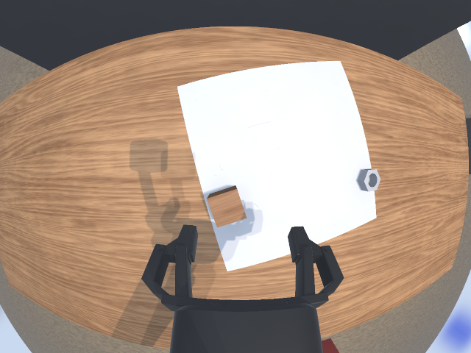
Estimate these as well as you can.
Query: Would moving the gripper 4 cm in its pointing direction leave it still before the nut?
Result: Yes
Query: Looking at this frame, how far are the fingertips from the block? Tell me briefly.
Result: The distance from the fingertips to the block is 7.5 cm.
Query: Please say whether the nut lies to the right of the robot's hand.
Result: Yes
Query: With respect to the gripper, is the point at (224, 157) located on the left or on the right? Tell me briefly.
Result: To line up with the point at (224, 157), the gripper must shift left.
